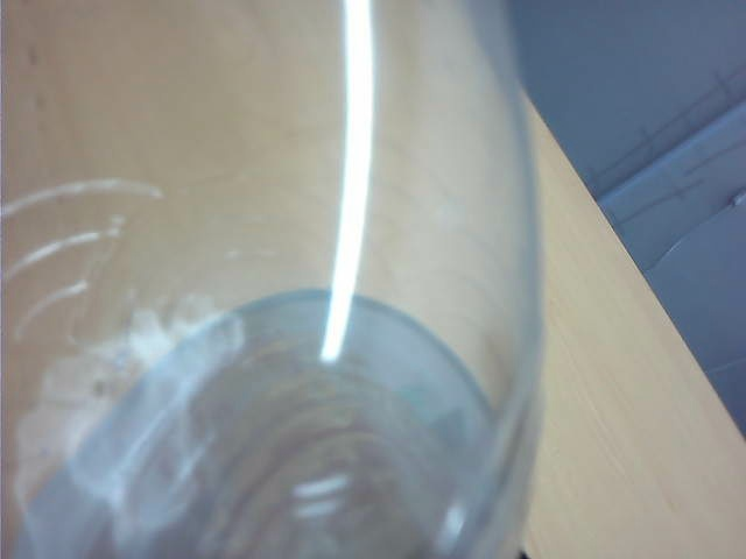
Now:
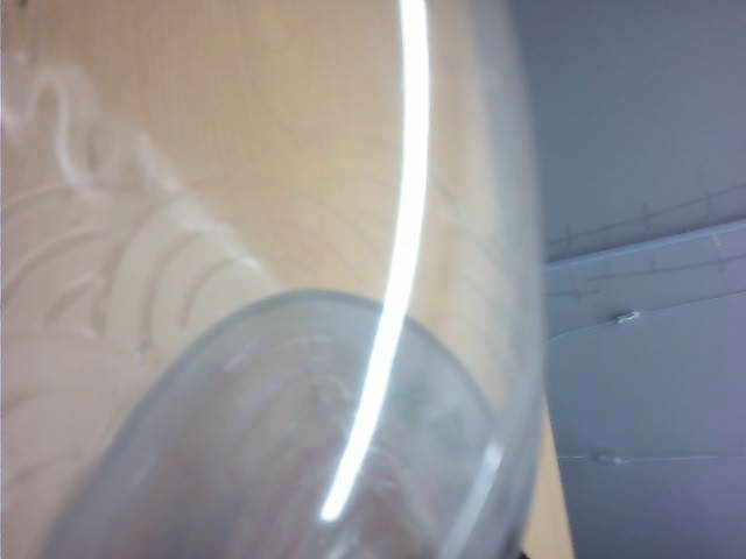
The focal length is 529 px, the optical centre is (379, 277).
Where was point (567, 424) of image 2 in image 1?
[722, 329]
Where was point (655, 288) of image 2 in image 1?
out of view
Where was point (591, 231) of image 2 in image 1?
[669, 122]
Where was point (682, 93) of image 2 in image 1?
out of view
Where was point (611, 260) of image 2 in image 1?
[702, 143]
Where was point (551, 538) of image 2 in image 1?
[709, 428]
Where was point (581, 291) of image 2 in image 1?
[683, 188]
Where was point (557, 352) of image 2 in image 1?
[682, 259]
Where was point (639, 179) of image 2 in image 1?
[699, 49]
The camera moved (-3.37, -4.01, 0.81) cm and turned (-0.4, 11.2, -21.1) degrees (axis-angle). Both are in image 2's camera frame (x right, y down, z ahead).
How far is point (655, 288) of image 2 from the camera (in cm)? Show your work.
In image 1: out of view, so can't triangulate
Estimated depth ≈ 163.1 cm
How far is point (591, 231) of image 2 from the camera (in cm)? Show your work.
In image 1: (669, 122)
Lens distortion: small
Without the rotation = (669, 122) rotated by (0.4, -11.2, 21.1) degrees = (581, 219)
Disparity in y = 219 - 231 = -12 px
Pixels from centre = 219 - 277 = -58 px
Depth = (focal length · move down - pixels from centre · move ahead) / disparity = (529 · (-4.01) - (-58) · 0.81) / (-12) = (-2121.29 - (-46.98)) / (-12) = -2074.31 / (-12) = 172.9 cm
